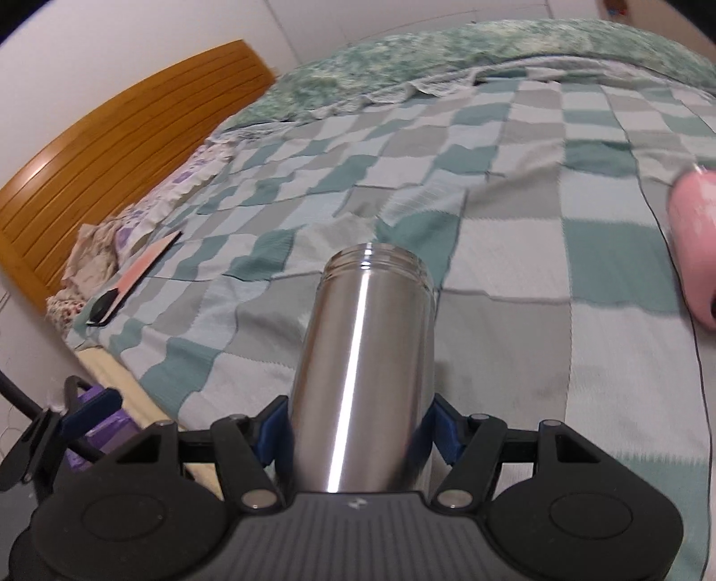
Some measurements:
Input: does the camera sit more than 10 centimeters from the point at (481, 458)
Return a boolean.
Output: False
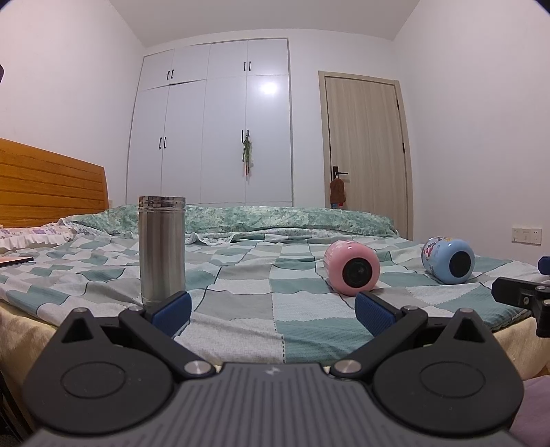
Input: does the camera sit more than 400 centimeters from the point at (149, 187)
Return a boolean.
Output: False
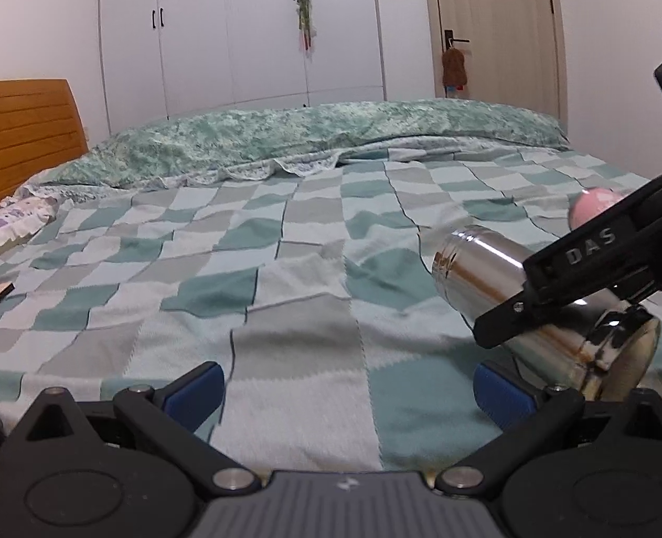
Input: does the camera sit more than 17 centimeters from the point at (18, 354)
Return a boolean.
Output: True
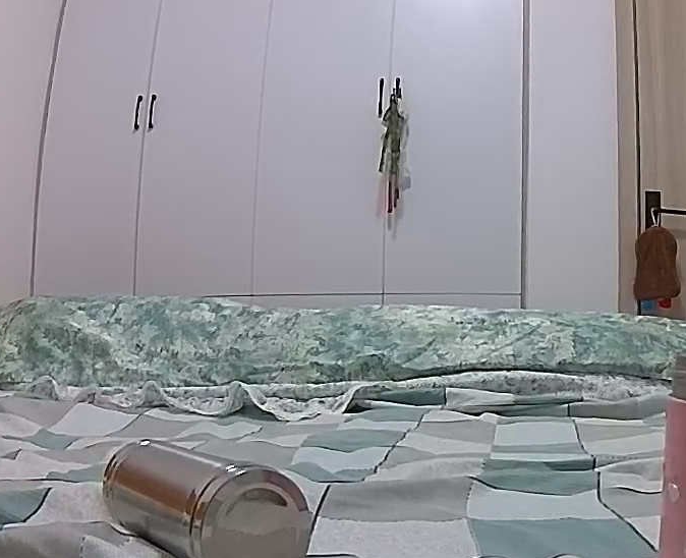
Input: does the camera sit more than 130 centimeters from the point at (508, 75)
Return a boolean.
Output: True
